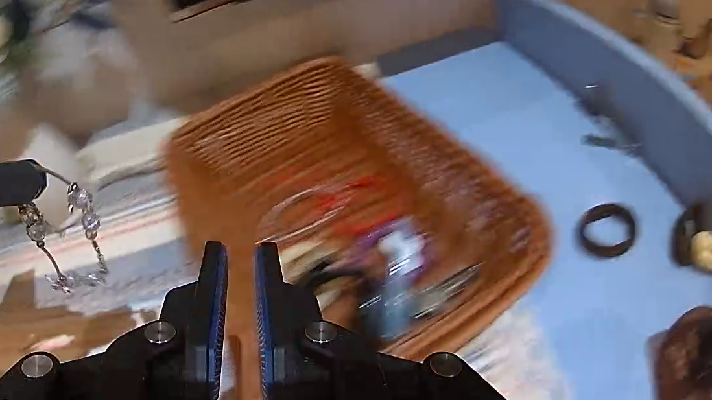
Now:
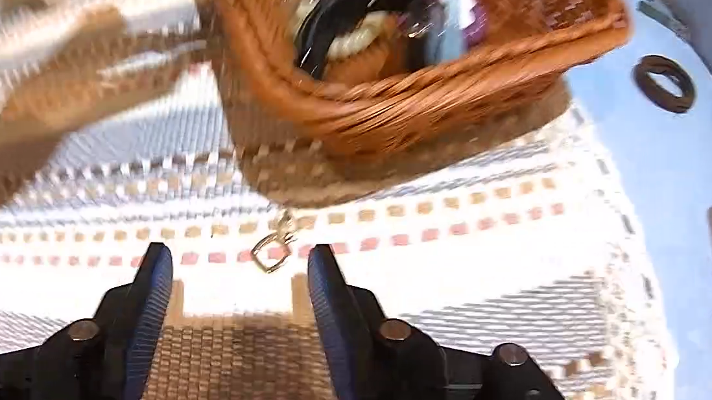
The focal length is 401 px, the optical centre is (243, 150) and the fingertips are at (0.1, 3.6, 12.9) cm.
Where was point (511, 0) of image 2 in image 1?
[458, 216]
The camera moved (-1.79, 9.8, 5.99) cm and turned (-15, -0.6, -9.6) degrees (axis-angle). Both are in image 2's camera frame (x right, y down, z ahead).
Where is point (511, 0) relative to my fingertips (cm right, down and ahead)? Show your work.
Match in image 1: (458, 216)
Lens distortion: too large to triangulate
Depth ≈ 19.4 cm
Right of the camera ≈ 16.6 cm
Down from the camera ≈ -9.3 cm
From the fingertips = (right, down, depth) − fingertips = (16.6, -9.3, 19.4) − (0.1, 3.6, 12.9) = (16.5, -12.9, 6.5) cm
Between the fingers? no
